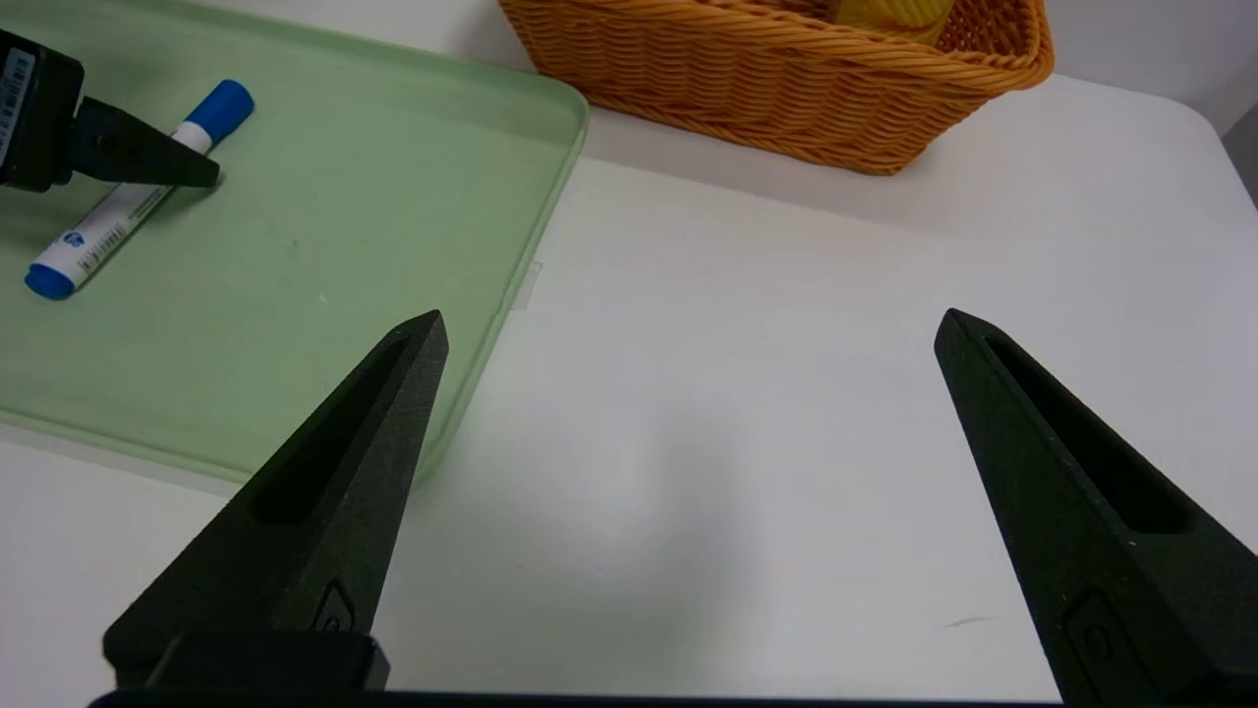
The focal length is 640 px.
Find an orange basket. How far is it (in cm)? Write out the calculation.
Pixel: (831, 94)
Edge pixels: (576, 87), (1029, 87)
Size in pixels = 1029 − 576 = 453 px
Real size ≈ 23.0 cm
Depth = focal length × real size / size in pixels = 640 × 23.0 / 453 = 32.5 cm
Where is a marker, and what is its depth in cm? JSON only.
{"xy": [81, 249], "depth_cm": 26.3}
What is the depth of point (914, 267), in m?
0.328
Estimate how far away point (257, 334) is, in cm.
26.5
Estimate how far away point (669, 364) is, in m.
0.278
